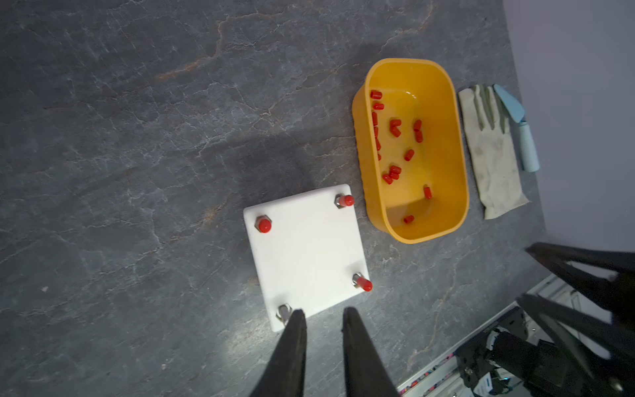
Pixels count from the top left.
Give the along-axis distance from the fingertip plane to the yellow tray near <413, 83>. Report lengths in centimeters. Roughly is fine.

34 centimeters

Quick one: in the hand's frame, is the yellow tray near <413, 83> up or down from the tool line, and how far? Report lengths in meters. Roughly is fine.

Up by 0.08 meters

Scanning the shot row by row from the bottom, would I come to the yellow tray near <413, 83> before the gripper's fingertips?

No

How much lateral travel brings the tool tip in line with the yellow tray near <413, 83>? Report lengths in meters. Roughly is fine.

Right by 0.15 meters

